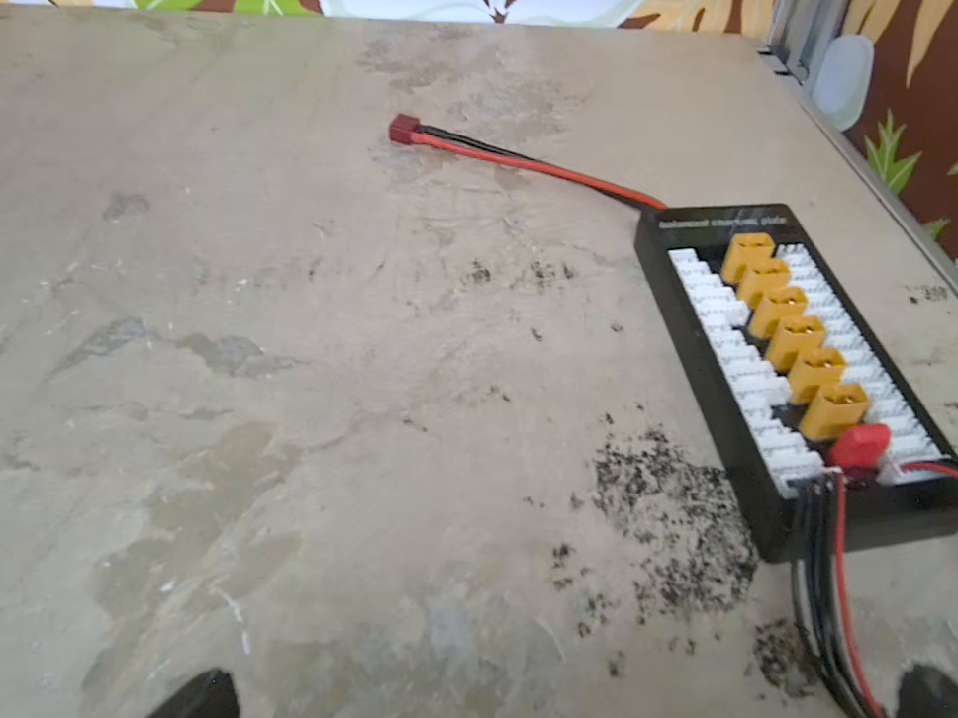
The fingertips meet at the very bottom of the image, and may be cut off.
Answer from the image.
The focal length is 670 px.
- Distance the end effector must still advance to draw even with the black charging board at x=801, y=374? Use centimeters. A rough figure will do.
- 12 centimeters
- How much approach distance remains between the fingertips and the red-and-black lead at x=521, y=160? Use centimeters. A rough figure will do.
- 25 centimeters
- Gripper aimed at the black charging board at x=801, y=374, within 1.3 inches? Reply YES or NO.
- NO
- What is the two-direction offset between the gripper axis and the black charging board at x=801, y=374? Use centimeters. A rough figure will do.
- 8 centimeters right, 2 centimeters down
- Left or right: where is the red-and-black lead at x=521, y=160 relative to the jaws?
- left
